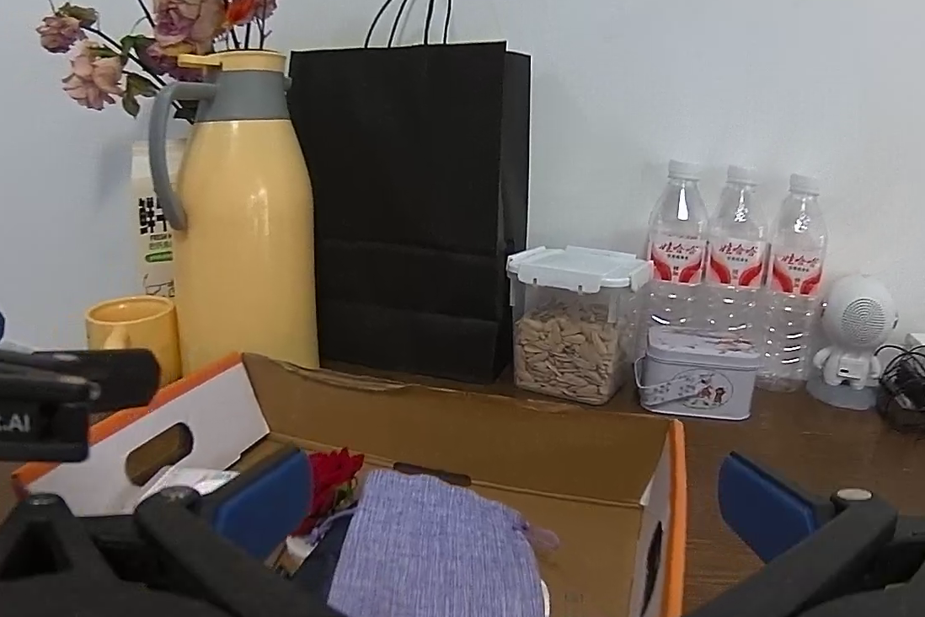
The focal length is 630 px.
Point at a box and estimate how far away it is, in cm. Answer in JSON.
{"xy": [574, 300], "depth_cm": 56.1}
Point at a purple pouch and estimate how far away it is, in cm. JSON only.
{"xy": [430, 551], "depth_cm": 29.2}
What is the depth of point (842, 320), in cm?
57.9
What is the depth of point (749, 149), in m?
0.62
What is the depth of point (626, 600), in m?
0.32
